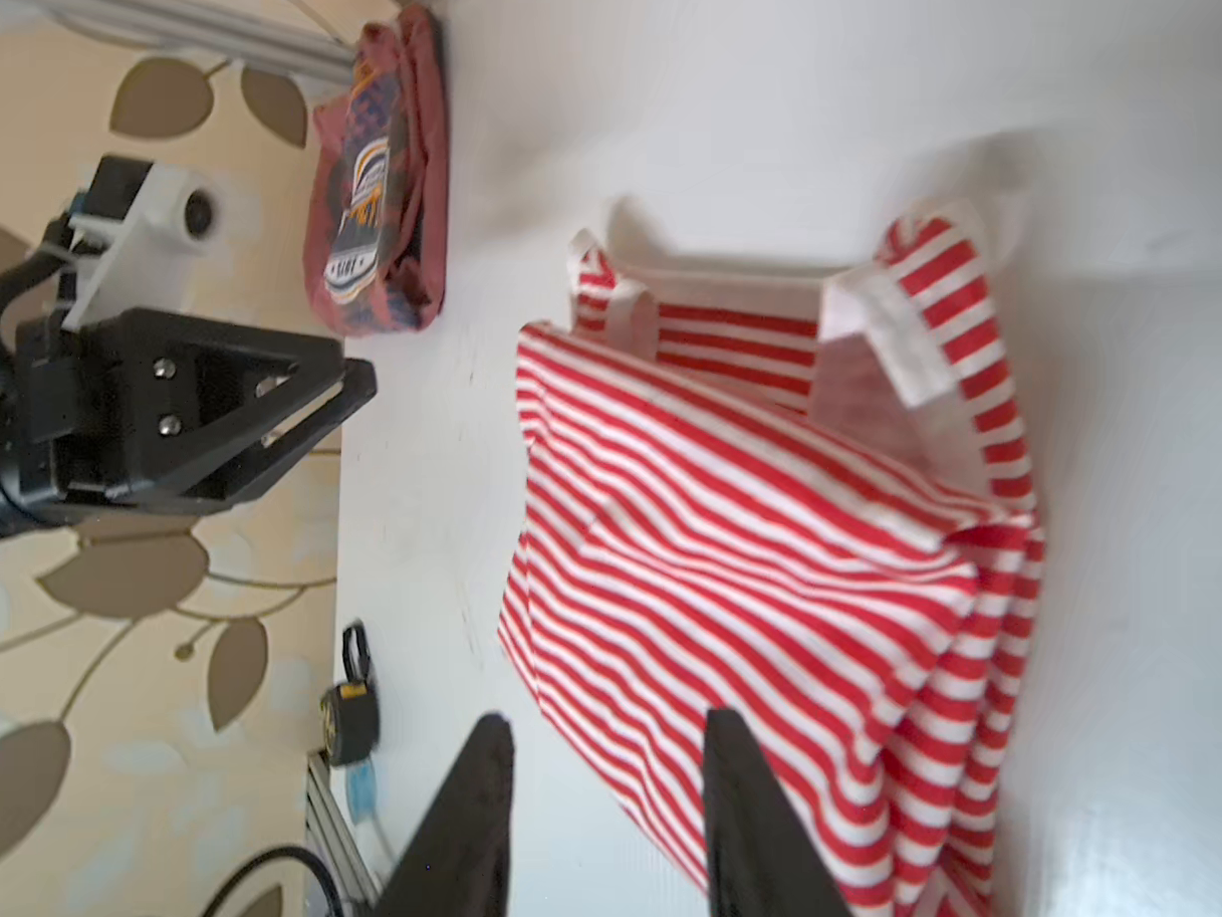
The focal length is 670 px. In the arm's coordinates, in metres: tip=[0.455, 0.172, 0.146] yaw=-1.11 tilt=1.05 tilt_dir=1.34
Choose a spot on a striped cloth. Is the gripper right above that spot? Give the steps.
Striped cloth: pixel (746, 566)
Where the gripper would land: (922, 640)
Error right in the picture ≈ -0.043 m
Error up in the picture ≈ 0.010 m
Picture right, in the arm's axes = (cos(yaw), sin(yaw)) = (cos(-1.11), sin(-1.11)) = (0.445, -0.896)
Picture up, in the arm's axes = (-sin(yaw), cos(yaw)) = (0.896, 0.445)
Move = error right × picture right + error up × picture up = -0.043 × (0.445, -0.896) + 0.010 × (0.896, 0.445) = (-0.010, 0.043) m
New position = tip + move = (0.455, 0.172) + (-0.010, 0.043) = (0.445, 0.215) m
Distance to move = √((-0.010)² + 0.043²) = 0.044 m
Lined up (within 0.02 m)? 0.044 ≥ 0.02, so no
